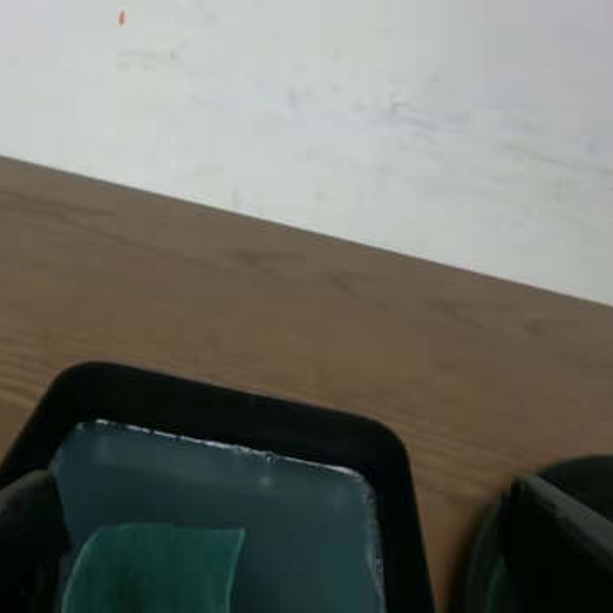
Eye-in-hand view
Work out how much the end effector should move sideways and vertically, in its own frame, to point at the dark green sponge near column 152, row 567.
Left by 5.2 centimetres; down by 11.9 centimetres
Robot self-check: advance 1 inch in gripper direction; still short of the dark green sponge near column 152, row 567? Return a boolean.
True
